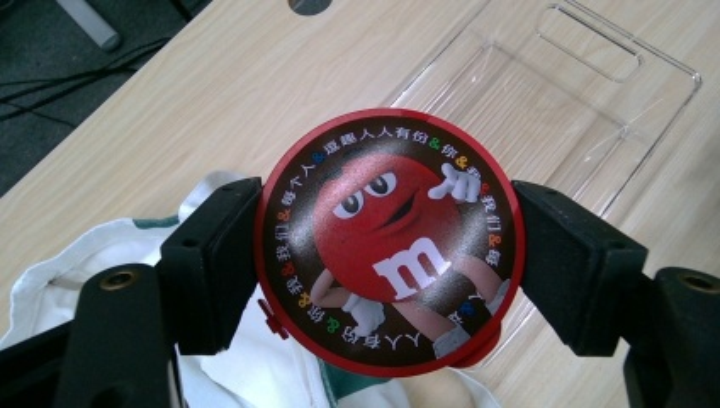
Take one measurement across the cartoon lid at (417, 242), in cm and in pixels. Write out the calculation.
Actual size ≈ 6.1 cm
Opposite edges: (255, 242), (523, 242)
Size in the image = 523 − 255 = 268 px
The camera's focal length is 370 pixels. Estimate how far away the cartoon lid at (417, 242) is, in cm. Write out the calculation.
Distance = focal length × actual size ÷ size in the image = 370 × 6.1 ÷ 268 = 8.4 cm
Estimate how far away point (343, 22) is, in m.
0.382
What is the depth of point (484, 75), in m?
0.352
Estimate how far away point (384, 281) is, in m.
0.081
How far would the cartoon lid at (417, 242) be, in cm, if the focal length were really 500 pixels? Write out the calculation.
Distance = focal length × actual size ÷ size in the image = 500 × 6.1 ÷ 268 = 11.4 cm
